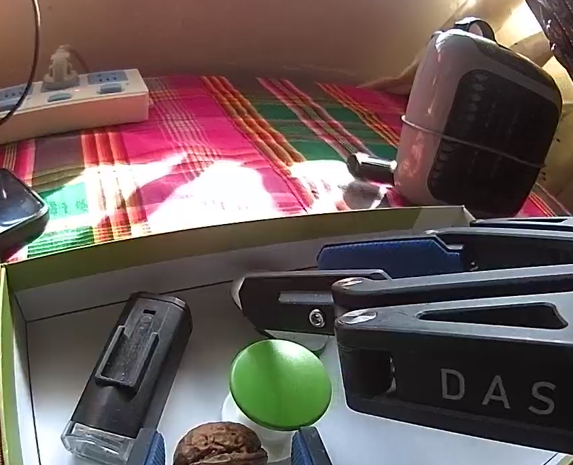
> Estimate the camera's range to the shallow green-rimmed box at [7, 347]. I need it in mm. Digits only.
111
> Please report the distance between the lens and the surface at [234, 124]. I need it in mm. Digits only.
343
> Which is farther from the spot the photo was taken from, the surface at [59, 222] or the surface at [384, 267]?
surface at [59, 222]
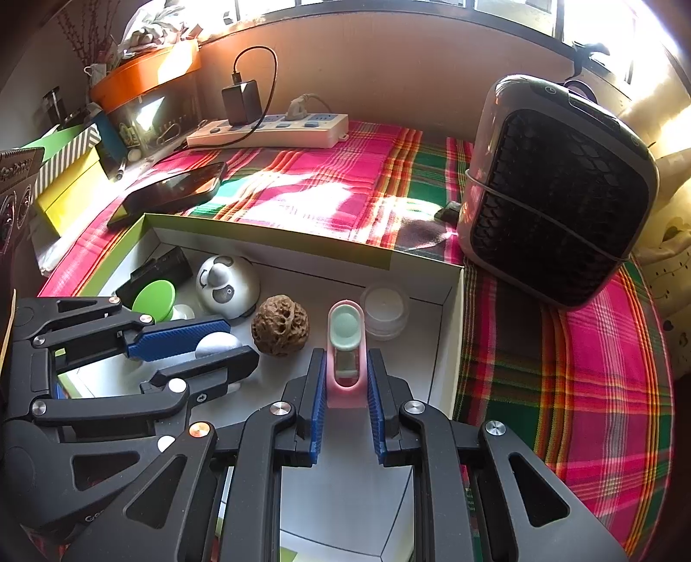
> Estimate the camera's range to the pink holder at [346, 346]. I need it in mm. Digits only.
113
> Please report the distance between the lens and the surface at [157, 432]. I need it in mm. Digits only.
64
> Which is farther from the spot the photo was taken from, the surface at [271, 118] or the surface at [424, 272]?
surface at [271, 118]
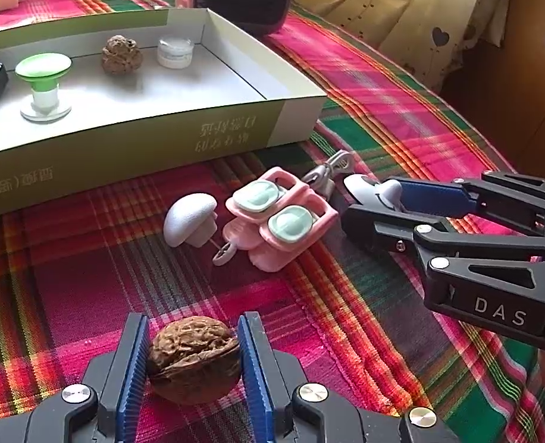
> Estimate the camera's range to the brown walnut at [193, 364]. I need it in mm. Digits only.
98
> Please report the distance between the lens and the green-topped stand at [43, 87]. I need it in mm. Digits only.
164
> Which is farther from the spot the photo was taken from, the open green box at [97, 158] or the surface at [256, 407]?
open green box at [97, 158]
